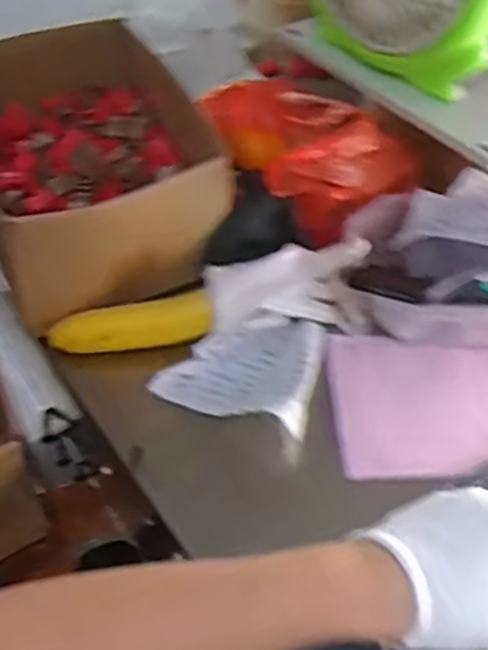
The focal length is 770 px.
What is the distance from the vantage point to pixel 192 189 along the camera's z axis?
650 mm

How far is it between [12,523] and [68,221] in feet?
0.853

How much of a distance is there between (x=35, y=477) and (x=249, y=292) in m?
0.243

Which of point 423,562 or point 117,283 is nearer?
point 423,562

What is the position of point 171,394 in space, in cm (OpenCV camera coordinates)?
(-6.1, 5.8, 65.3)

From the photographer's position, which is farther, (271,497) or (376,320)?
(376,320)

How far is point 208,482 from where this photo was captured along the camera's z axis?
24.59 inches

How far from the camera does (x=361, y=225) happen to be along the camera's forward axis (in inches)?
28.74

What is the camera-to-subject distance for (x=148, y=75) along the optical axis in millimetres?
907

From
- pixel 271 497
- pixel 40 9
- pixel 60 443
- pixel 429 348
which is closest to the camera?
pixel 271 497

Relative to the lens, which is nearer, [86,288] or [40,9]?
[86,288]

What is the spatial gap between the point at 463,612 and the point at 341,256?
1.245 ft

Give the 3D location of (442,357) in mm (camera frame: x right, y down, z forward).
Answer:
(175, 28, 681)

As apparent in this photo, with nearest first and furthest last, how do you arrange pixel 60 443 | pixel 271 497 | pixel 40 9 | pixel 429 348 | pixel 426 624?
pixel 426 624 < pixel 271 497 < pixel 429 348 < pixel 60 443 < pixel 40 9

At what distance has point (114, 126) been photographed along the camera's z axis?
0.843 meters

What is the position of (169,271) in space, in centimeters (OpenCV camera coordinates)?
(-6.8, -4.9, 70.7)

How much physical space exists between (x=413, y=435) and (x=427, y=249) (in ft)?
0.658

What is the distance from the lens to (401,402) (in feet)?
2.097

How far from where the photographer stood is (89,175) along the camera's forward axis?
795mm

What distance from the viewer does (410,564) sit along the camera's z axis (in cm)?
35.0

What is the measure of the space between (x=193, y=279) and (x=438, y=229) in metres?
0.235

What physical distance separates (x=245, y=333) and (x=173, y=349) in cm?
6.8

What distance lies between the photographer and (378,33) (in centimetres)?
71.9
